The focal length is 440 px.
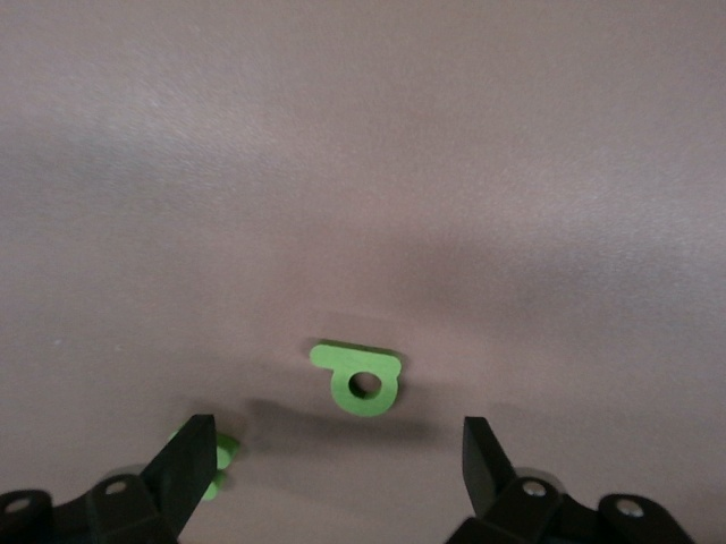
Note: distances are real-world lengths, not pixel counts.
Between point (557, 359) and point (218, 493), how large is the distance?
0.140 meters

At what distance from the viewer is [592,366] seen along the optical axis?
0.160 m

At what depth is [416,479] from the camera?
0.555 feet

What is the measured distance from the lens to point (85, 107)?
151mm

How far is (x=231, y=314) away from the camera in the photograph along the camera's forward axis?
16.1 centimetres

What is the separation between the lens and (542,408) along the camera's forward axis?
163 millimetres

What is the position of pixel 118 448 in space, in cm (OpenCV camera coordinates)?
(-9.7, 6.7, 17.1)

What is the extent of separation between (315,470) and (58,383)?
4.12 inches

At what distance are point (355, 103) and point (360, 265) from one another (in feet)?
0.181

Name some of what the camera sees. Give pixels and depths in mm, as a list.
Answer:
- green letter [357, 376]: 162 mm

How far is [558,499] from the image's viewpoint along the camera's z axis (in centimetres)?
10.2

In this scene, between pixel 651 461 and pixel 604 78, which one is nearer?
pixel 604 78

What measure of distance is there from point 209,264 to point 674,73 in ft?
0.559

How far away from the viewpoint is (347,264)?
6.18 inches

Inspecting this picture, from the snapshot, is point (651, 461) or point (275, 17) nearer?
point (275, 17)

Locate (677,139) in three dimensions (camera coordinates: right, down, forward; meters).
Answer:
(0.105, -0.046, 0.146)

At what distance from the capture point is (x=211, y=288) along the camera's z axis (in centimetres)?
16.0
